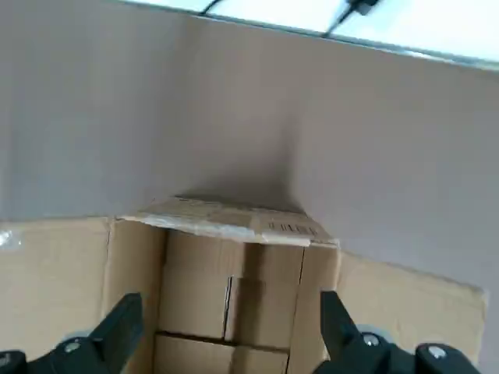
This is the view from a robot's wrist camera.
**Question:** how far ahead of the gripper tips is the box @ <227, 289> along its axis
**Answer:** 32.8 cm

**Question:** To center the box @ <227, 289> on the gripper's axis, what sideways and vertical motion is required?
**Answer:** left: 3.1 cm, then down: 15.2 cm

